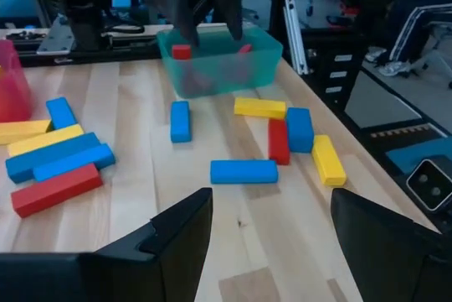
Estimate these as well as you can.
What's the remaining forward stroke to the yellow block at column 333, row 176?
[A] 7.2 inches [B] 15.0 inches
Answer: A
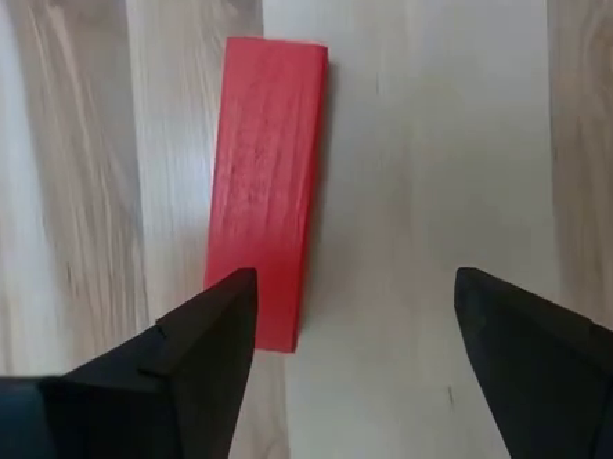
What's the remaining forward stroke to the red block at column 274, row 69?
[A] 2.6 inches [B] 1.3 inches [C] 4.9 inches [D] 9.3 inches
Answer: B
